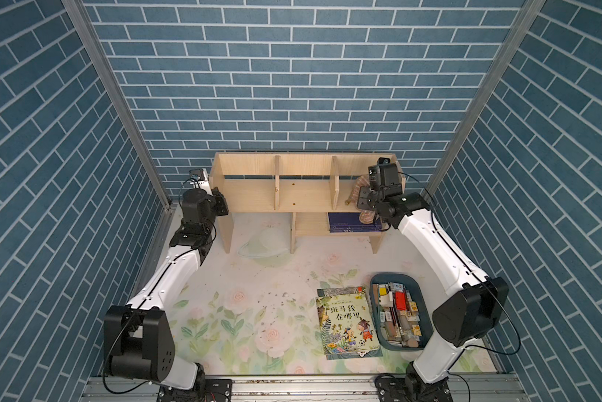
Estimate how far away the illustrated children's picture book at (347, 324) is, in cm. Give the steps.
Physical size ≈ 17.8 cm
Endpoints: (320, 328), (374, 320)
Size in the image = sqrt((374 - 320)^2 + (328 - 320)^2) = 55 px
Focal length ≈ 270 px
Depth = focal length * physical size / size in the image = 270 * 17.8 / 55 = 87.4 cm
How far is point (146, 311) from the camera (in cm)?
45.0
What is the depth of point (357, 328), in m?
0.858
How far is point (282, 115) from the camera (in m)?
0.953
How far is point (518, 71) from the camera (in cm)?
77.6
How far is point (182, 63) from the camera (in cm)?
82.6
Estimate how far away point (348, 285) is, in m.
0.970
